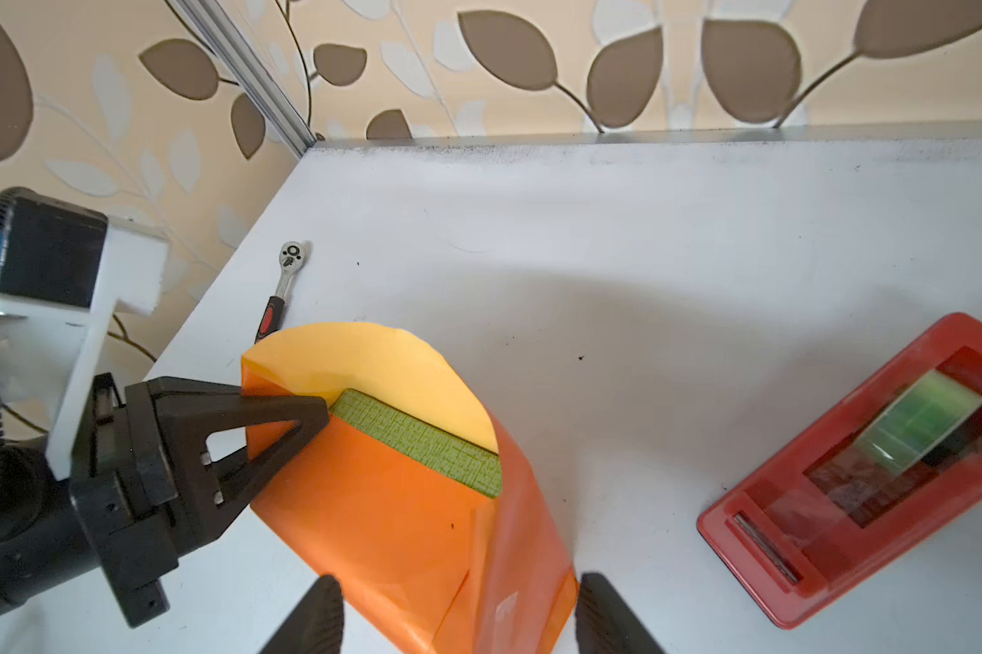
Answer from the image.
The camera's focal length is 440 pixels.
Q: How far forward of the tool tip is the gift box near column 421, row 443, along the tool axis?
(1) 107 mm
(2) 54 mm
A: (1)
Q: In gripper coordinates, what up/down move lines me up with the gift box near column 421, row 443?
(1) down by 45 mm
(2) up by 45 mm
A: (1)
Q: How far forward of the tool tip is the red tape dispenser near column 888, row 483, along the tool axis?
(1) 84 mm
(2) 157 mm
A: (1)
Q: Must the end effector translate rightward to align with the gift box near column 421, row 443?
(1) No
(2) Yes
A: (1)
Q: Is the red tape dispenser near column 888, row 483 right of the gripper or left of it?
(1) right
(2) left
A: (1)
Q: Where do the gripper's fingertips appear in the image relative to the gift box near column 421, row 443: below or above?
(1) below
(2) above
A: (1)
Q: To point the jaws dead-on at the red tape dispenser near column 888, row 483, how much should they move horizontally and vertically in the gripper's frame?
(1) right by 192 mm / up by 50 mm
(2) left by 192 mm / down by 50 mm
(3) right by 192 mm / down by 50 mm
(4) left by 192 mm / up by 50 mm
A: (3)
